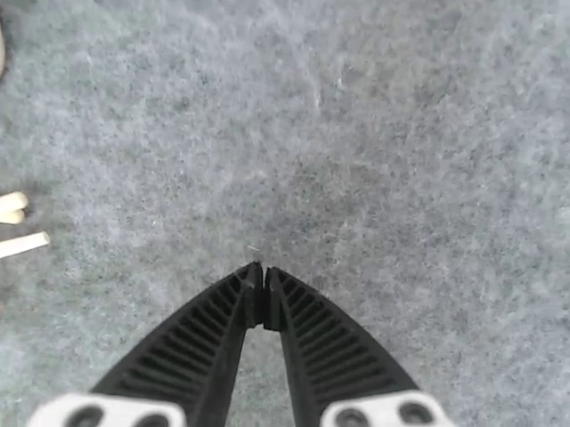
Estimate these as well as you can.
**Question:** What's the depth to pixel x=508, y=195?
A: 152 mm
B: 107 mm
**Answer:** A

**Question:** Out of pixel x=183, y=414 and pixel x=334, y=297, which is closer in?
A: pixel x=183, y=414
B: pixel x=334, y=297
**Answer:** A

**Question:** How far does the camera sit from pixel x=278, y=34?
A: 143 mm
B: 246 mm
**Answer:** A

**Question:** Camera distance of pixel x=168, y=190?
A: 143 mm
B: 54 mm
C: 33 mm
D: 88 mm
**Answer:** A

